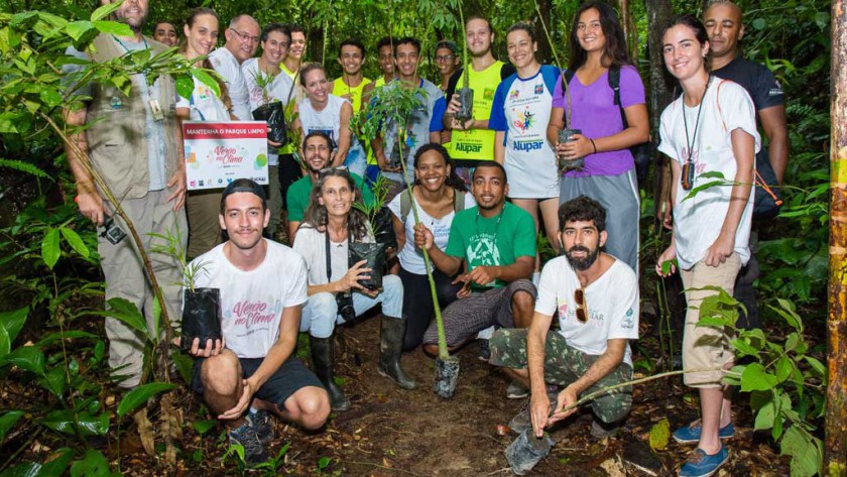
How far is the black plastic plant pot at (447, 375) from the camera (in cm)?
442.6
